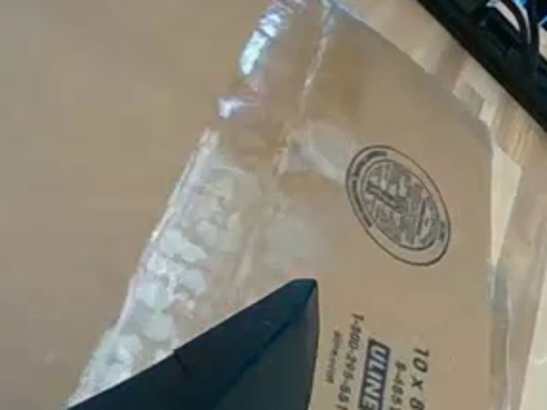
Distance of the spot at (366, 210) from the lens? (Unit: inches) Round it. 9 in
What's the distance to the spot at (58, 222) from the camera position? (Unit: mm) 168 mm
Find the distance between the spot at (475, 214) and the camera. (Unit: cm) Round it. 27 cm
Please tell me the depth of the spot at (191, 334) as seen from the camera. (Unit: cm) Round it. 17 cm
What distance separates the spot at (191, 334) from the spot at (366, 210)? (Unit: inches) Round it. 4 in
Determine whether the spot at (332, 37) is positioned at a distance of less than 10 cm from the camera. Nope
